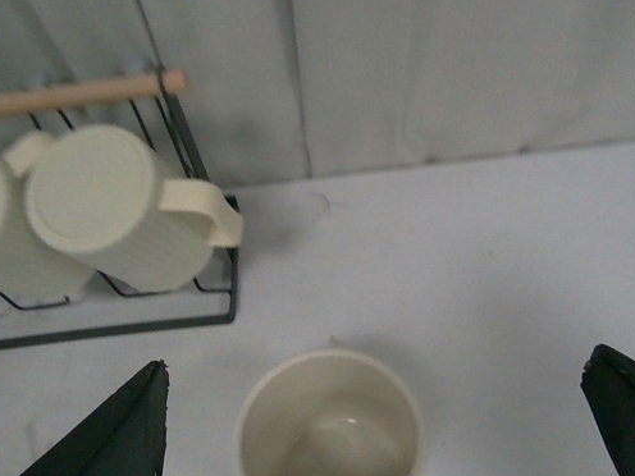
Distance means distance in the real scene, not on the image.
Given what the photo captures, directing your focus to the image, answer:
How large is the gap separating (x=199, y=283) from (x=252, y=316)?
0.161 ft

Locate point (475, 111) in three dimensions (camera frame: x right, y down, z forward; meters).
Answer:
(0.130, -0.104, 0.423)

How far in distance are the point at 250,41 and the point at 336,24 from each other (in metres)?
0.060

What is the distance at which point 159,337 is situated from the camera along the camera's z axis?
0.392m

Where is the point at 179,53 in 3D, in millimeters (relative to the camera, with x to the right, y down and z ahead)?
(-94, -127, 350)

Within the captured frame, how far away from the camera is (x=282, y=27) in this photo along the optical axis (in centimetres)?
34.6

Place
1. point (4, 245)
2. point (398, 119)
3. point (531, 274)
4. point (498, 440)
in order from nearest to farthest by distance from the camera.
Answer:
point (4, 245) < point (498, 440) < point (531, 274) < point (398, 119)

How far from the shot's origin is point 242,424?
25.3cm

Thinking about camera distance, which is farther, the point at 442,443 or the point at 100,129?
the point at 442,443

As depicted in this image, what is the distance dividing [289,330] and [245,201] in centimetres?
15.1

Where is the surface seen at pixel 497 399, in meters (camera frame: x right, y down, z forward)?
(0.118, 0.107, 0.333)

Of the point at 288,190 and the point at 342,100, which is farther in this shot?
the point at 288,190

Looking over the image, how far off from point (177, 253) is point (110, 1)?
16.1 cm

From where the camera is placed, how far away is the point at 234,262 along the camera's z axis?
1.385 feet

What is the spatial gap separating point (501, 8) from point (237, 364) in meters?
0.307

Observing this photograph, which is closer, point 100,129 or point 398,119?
point 100,129

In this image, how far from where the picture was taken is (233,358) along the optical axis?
37.2 centimetres

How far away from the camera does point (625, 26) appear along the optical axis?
0.362m

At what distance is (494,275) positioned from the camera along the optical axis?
397mm

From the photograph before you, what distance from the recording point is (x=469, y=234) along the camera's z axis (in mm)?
426

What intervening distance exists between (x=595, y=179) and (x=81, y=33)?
0.426m

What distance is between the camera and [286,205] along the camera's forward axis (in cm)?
47.1

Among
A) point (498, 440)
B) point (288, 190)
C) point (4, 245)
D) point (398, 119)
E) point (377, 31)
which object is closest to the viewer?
point (4, 245)
